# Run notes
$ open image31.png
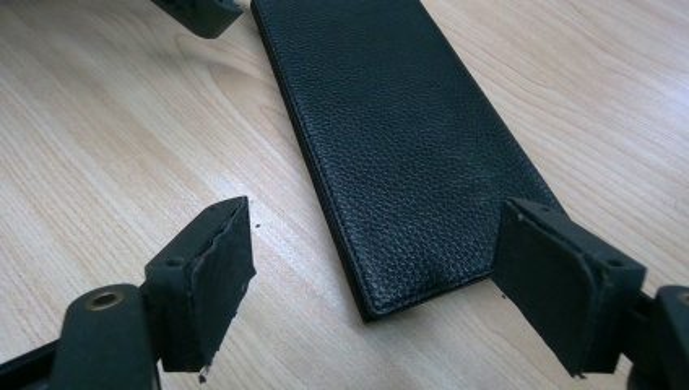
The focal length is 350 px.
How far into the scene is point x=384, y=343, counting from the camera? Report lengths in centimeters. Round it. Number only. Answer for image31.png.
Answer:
13
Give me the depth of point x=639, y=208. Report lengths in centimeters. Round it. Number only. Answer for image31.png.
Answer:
18
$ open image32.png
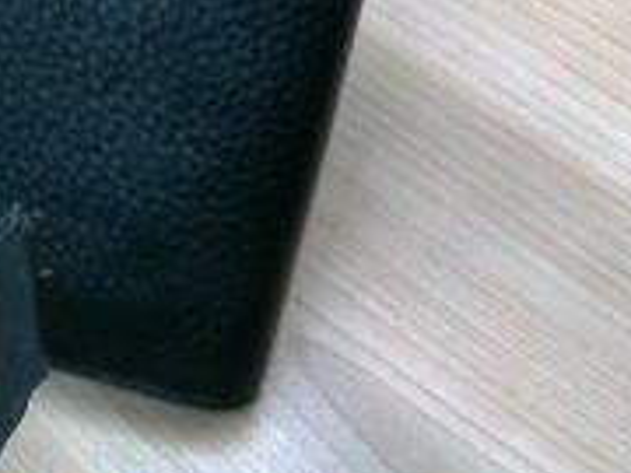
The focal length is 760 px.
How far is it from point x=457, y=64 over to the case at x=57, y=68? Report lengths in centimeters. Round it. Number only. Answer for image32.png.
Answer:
11
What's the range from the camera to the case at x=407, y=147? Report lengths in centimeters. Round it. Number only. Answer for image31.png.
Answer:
16
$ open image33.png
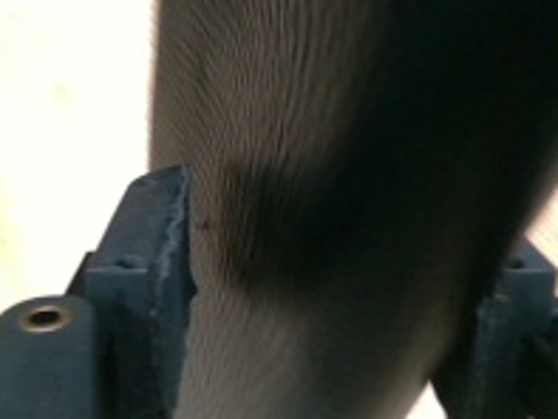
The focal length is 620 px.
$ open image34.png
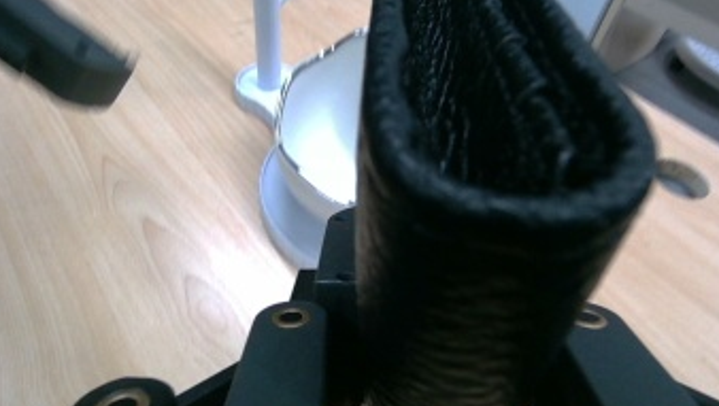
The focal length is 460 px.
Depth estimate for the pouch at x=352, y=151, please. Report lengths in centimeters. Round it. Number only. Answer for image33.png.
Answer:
7
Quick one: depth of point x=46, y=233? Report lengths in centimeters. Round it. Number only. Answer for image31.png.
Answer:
13
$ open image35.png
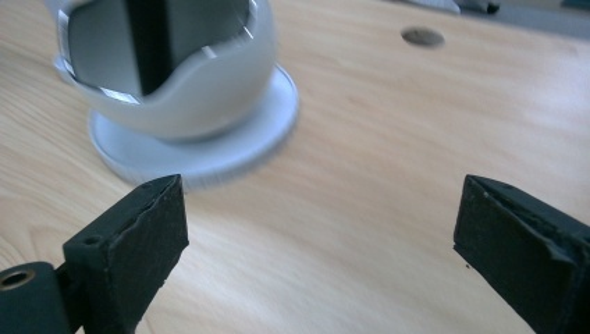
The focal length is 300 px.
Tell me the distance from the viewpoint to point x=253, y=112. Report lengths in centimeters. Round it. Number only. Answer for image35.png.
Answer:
26
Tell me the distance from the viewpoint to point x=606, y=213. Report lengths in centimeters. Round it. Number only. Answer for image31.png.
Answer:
17
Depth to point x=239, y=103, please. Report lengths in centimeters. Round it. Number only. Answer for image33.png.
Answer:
11
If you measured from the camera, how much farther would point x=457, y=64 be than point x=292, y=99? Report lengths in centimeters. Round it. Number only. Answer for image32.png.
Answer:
7
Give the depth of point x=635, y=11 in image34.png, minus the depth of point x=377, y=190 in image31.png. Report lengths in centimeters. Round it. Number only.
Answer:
121
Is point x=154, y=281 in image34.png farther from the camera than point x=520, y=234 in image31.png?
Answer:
yes
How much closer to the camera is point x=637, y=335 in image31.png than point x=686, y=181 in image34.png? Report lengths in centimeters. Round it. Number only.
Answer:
33
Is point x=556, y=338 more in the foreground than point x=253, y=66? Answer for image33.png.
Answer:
yes
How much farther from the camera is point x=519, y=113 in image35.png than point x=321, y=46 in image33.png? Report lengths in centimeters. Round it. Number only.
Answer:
19
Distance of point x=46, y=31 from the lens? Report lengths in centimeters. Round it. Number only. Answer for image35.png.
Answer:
36
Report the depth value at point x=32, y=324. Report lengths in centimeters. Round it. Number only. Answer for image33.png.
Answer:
7
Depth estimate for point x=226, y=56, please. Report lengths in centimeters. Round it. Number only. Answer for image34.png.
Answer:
45
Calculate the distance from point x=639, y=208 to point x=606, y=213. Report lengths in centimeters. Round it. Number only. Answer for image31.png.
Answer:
2
